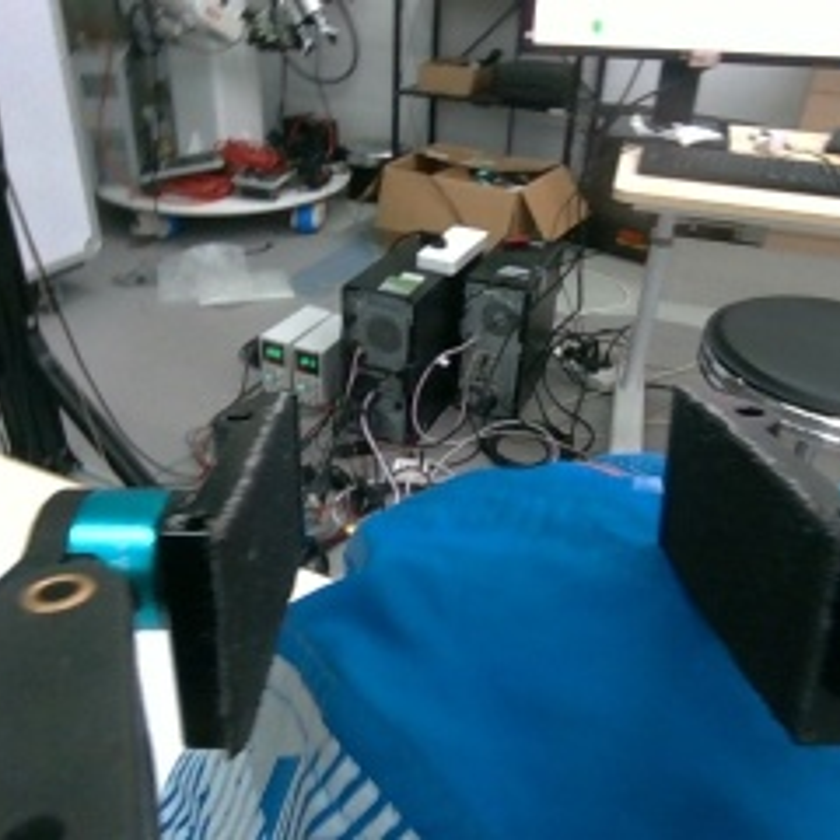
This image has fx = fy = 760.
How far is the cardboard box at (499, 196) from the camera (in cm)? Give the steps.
True size ≈ 68.3 cm
Opposite edges: (384, 188), (583, 202)
Apparent size = √((583 - 384)² + (202 - 188)²) = 199 px
Depth = focal length × true size / apparent size = 760 × 68.3 / 199 = 260.8 cm
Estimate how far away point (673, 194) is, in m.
1.173
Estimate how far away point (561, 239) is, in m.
2.574
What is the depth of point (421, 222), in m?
2.559
